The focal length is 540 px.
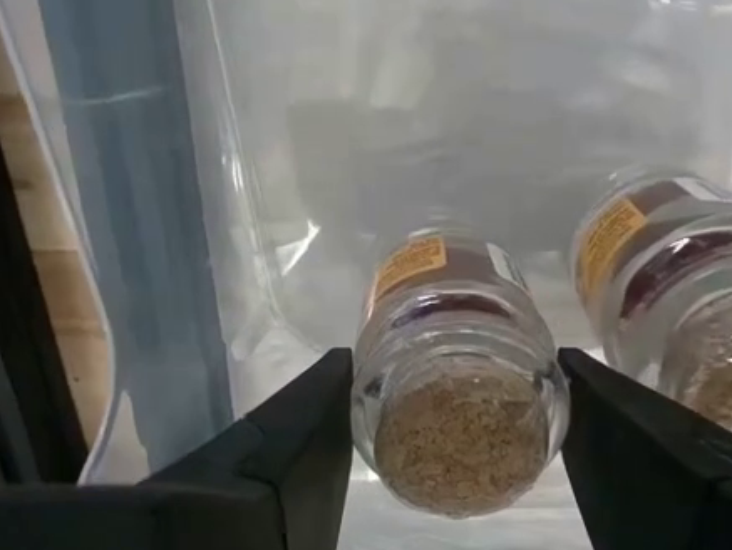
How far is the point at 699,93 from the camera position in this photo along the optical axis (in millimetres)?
116

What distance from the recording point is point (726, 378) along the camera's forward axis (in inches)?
3.08

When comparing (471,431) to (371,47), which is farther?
(371,47)

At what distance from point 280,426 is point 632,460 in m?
0.048

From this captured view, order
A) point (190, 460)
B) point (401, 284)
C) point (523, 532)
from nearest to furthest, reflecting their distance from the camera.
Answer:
point (190, 460), point (401, 284), point (523, 532)

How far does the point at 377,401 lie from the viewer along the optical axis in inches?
3.22

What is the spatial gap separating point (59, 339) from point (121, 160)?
0.076 m

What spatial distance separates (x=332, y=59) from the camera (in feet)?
0.424

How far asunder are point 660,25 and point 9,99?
16.2cm

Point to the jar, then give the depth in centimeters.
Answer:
(463, 388), 7.8 centimeters

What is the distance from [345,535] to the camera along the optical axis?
0.628ft

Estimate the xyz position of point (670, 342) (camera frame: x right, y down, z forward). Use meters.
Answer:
(0.050, 0.011, 0.085)

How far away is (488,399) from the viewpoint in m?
0.078

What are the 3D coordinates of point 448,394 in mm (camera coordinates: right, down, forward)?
(12, 17, 78)

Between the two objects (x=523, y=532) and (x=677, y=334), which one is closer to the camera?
(x=677, y=334)

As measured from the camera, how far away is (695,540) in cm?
5.8

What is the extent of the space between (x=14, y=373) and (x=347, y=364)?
0.120 meters

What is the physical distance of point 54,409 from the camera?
0.179 meters
